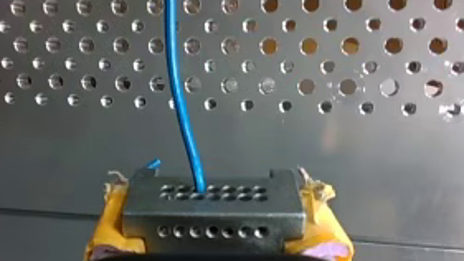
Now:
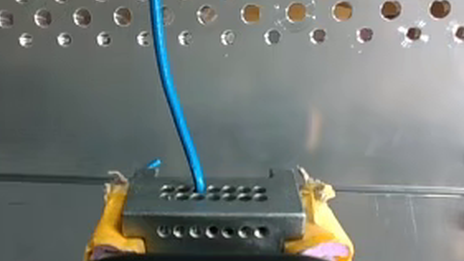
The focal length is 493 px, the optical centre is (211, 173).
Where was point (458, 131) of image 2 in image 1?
out of view
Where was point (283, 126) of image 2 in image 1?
hidden
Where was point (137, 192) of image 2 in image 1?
on the gripper
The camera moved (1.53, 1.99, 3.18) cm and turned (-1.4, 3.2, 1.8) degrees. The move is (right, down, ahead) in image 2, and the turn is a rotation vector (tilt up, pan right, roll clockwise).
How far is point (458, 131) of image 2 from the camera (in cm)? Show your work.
Same point in image 1: out of view, so can't triangulate
Depth ≈ 22.1 cm
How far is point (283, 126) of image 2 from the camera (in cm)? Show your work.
Same point in image 1: hidden, so can't triangulate
Depth ≈ 23.3 cm
